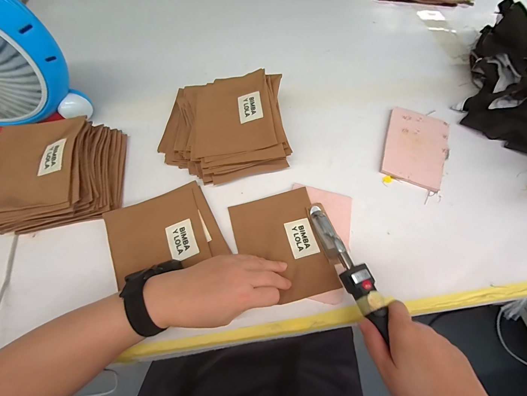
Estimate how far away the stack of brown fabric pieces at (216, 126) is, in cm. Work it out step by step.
Edge pixels: (157, 149), (291, 149)
Real size ≈ 24.5 cm
Size in the image = 291 - 157 = 134 px
Focal length ≈ 240 px
Distance from the camera = focal length · real size / size in the image = 240 · 24.5 / 134 = 43.9 cm
